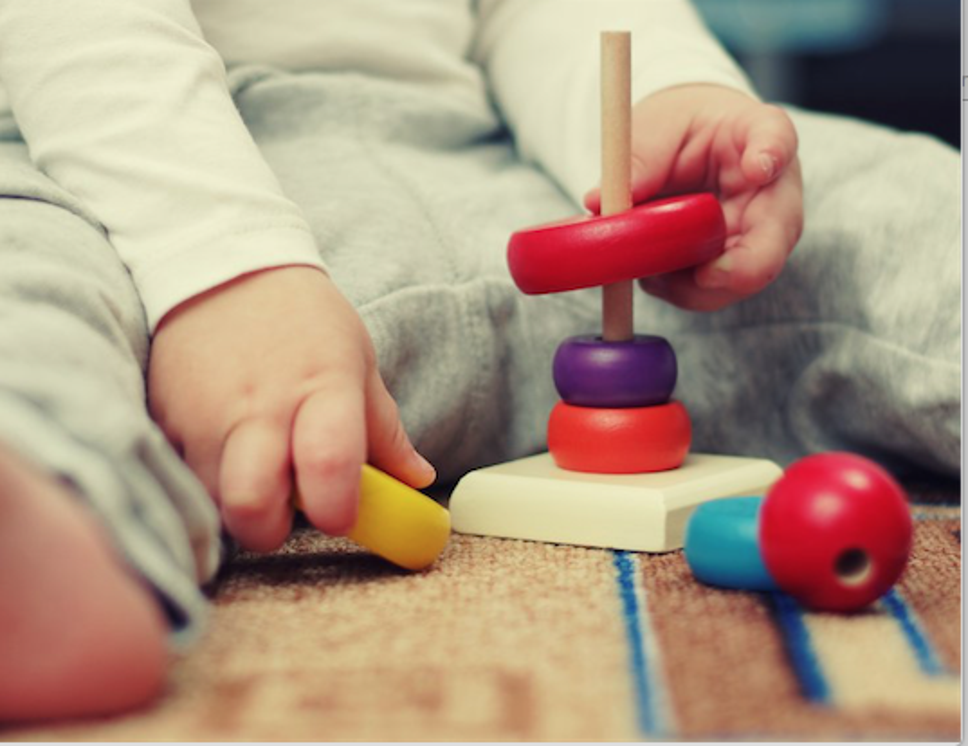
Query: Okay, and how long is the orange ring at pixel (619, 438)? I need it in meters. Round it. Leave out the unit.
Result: 0.04
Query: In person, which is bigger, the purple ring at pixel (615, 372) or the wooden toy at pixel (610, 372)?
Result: wooden toy
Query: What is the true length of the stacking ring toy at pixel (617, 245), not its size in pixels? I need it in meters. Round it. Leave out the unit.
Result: 0.06
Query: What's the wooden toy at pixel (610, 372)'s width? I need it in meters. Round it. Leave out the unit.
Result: 0.07
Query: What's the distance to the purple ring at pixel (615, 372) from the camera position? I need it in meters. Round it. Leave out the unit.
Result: 0.63
